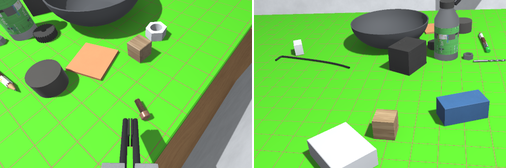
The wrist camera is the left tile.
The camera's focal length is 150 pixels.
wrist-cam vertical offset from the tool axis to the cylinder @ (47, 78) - 25 mm up.
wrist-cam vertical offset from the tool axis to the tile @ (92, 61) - 35 mm up.
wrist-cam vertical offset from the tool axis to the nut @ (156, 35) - 73 mm up.
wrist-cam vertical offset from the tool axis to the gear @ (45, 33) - 72 mm up.
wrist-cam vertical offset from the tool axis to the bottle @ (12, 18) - 99 mm up.
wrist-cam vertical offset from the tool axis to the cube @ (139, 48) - 59 mm up.
